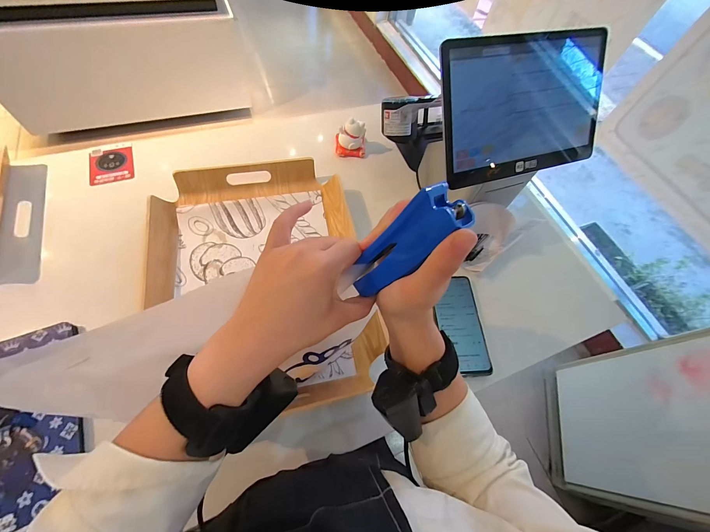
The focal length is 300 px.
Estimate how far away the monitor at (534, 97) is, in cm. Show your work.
Edges: (442, 107), (598, 107)
Real span: about 22.6 cm
Span in the image = 598 - 442 = 156 px
Depth = focal length * real span / span in the image = 300 * 22.6 / 156 = 43.5 cm
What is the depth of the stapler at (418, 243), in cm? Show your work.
Edges: (354, 288), (464, 200)
Real span: about 10.8 cm
Span in the image = sqrt((464 - 354)^2 + (288 - 200)^2) = 141 px
Depth = focal length * real span / span in the image = 300 * 10.8 / 141 = 23.0 cm
